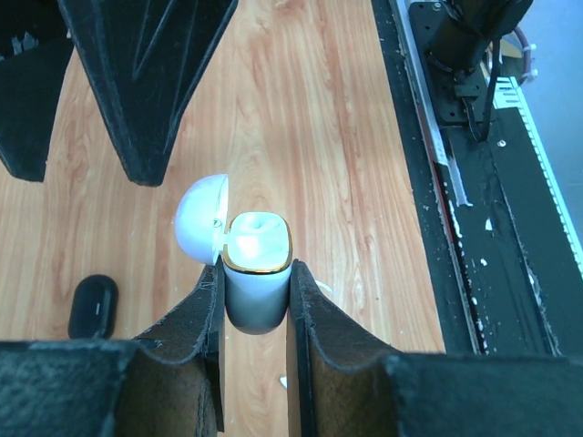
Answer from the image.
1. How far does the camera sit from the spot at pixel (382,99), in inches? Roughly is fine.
19 in.
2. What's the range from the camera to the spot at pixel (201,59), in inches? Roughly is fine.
6 in.
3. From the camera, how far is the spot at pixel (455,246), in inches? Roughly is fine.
17 in.
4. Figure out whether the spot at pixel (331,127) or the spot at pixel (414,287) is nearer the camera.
The spot at pixel (414,287).
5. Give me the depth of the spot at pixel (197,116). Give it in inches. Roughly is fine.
18 in.
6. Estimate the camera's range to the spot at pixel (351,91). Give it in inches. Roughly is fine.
19 in.
